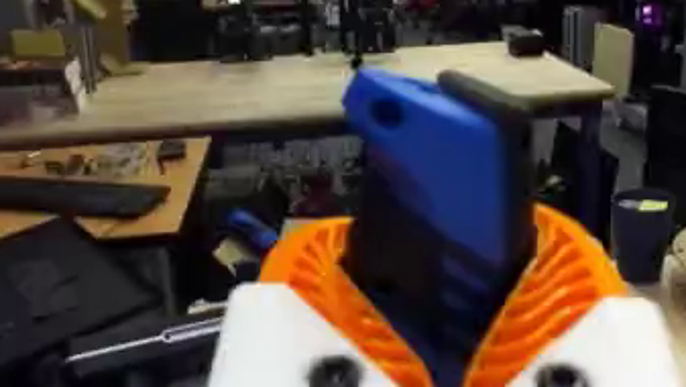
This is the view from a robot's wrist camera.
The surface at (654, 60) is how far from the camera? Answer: It's roughly 3.743 m from the lens.
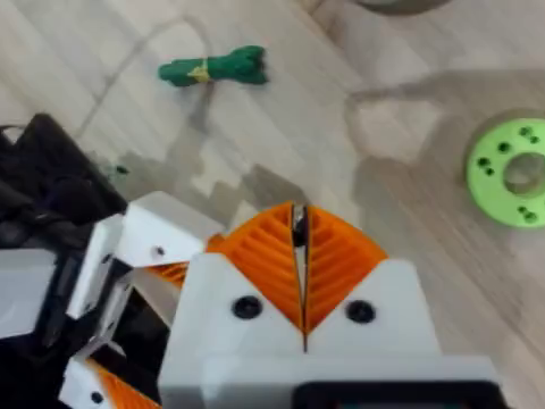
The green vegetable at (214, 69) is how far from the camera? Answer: It's roughly 0.384 m from the lens.
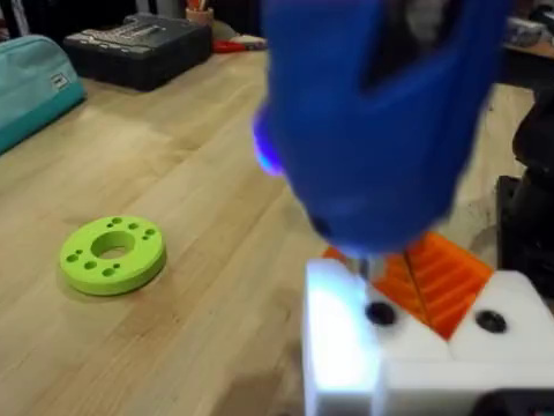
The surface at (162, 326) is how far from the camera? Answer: It's roughly 0.341 m from the lens.
